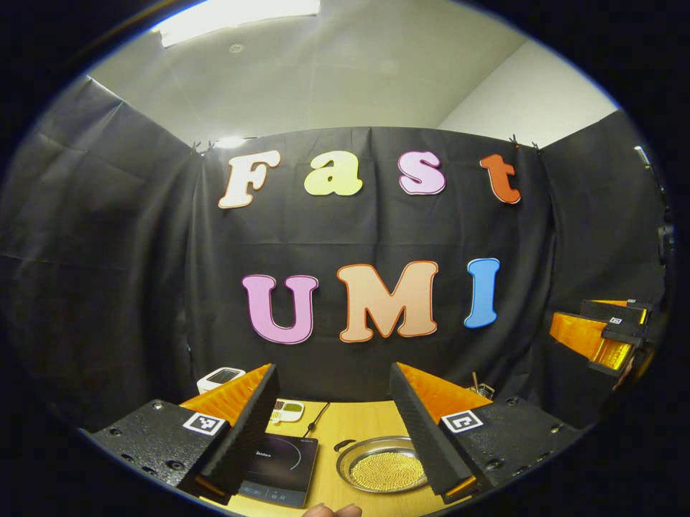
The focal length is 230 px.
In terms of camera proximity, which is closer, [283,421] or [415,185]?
[283,421]

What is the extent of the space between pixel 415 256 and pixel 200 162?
1.102 m

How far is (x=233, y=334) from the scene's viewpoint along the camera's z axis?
2.538 ft

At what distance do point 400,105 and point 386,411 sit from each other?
2.154 m

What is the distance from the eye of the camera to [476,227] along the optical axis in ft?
2.396

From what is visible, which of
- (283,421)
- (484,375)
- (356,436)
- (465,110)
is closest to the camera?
(356,436)

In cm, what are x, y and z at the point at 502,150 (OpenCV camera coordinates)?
(71.3, -55.0, 73.7)

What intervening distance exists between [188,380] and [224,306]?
0.459 m

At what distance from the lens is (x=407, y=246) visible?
2.445ft

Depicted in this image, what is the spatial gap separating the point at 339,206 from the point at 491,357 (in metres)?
0.875

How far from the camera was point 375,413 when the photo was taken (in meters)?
0.634

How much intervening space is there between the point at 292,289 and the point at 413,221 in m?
0.493

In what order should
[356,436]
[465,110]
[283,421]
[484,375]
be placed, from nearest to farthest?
[356,436] → [283,421] → [484,375] → [465,110]

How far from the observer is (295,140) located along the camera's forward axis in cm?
82.8

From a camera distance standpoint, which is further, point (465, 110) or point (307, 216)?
point (465, 110)

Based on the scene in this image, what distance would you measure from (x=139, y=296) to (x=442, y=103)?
232.2 centimetres

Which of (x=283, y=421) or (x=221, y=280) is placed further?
(x=221, y=280)

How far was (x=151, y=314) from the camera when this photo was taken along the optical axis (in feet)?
2.054

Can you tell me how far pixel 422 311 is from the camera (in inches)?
28.42

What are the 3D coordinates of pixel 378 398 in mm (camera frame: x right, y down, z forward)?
(136, 603, 721)

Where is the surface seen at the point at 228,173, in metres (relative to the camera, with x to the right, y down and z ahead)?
(-0.501, -0.425, 0.844)

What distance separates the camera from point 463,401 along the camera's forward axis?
0.267 ft

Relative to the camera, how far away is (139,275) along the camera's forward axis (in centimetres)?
59.1
